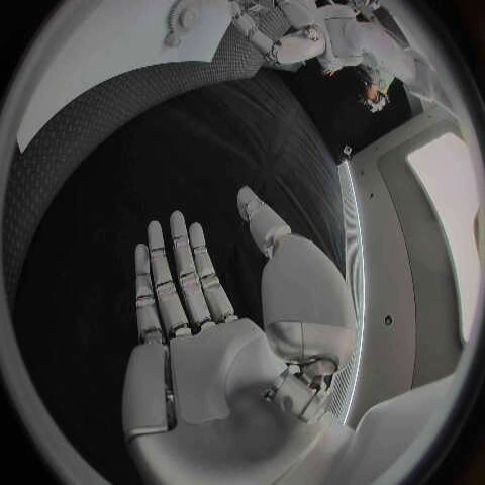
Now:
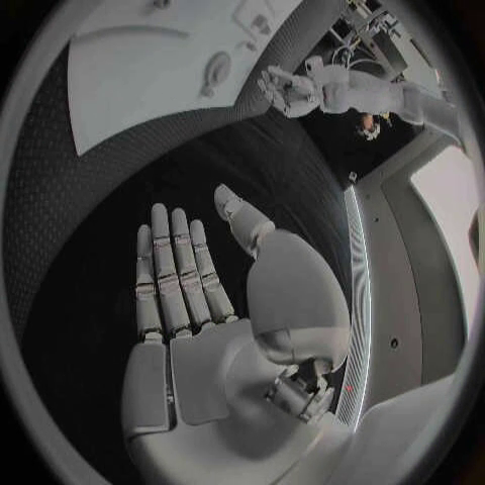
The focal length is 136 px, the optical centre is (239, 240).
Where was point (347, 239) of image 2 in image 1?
[341, 215]
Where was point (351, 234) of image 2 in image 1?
[344, 210]
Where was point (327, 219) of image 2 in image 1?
[321, 193]
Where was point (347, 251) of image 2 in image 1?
[341, 227]
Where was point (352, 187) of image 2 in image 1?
[346, 161]
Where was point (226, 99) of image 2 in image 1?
[201, 52]
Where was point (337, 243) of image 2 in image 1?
[331, 217]
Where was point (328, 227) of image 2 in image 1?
[322, 201]
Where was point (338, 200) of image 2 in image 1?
[333, 174]
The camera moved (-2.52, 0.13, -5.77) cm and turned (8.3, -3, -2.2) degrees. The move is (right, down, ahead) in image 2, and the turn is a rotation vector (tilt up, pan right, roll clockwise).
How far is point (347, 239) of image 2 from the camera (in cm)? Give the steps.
Match in image 1: (341, 215)
Lens distortion: too large to triangulate
Depth ≈ 163.7 cm
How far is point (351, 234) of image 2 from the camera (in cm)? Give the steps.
Match in image 1: (344, 210)
Lens distortion: too large to triangulate
Depth ≈ 176.9 cm
